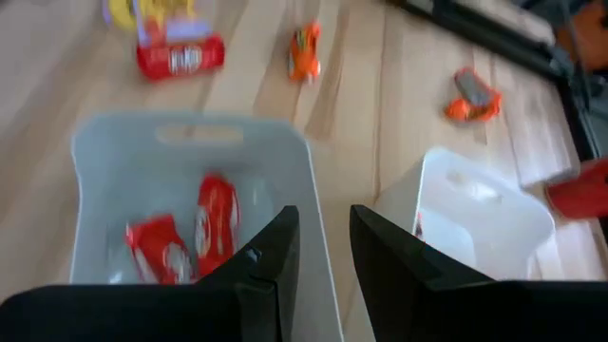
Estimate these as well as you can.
<question>For alignment with the red candy at pixel 155,242, would you move the gripper left or right?</question>
<answer>left</answer>
<question>Give the along-axis distance from the fingertip plane to the red candy at pixel 155,242. Roughly is fine.</question>
<answer>83mm</answer>
